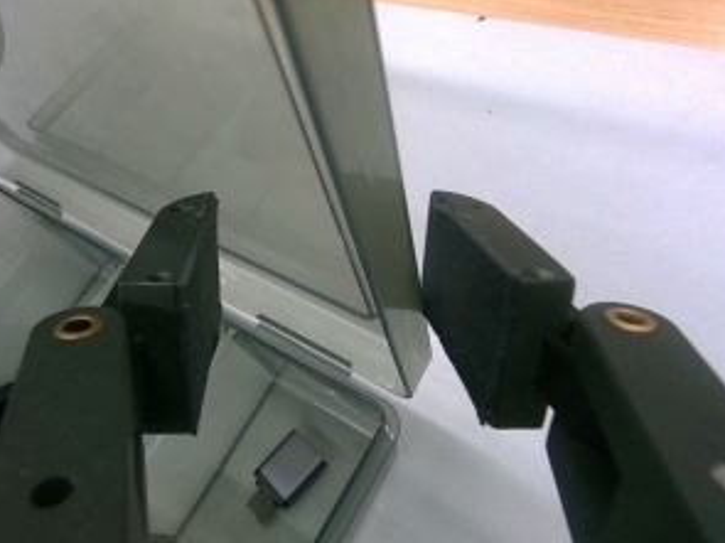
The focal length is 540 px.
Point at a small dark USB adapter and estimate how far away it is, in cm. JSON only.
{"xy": [291, 470], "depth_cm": 15.9}
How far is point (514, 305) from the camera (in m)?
0.076
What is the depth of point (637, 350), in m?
0.068
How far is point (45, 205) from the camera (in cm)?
21.0
